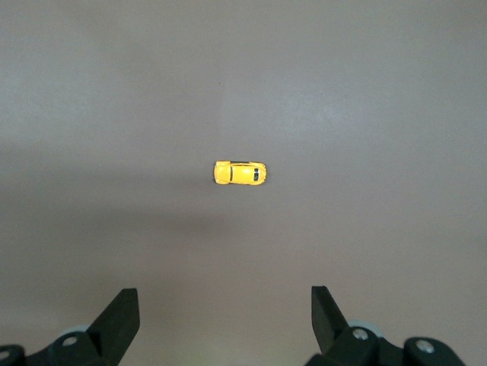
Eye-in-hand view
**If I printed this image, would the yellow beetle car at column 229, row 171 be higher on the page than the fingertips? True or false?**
True.

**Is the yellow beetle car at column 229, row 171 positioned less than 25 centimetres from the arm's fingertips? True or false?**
False.

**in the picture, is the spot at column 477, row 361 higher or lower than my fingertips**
Lower.

